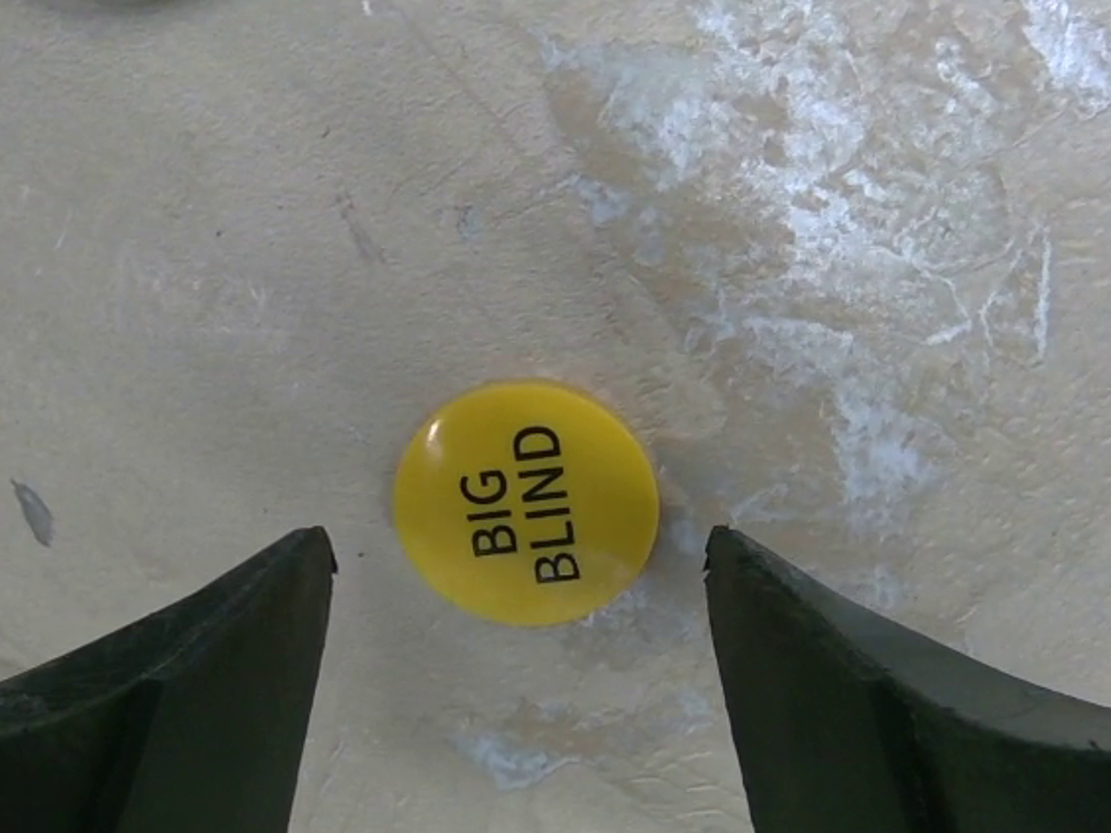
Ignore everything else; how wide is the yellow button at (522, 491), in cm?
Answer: 4.9
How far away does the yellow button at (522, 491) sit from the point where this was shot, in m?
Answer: 0.160
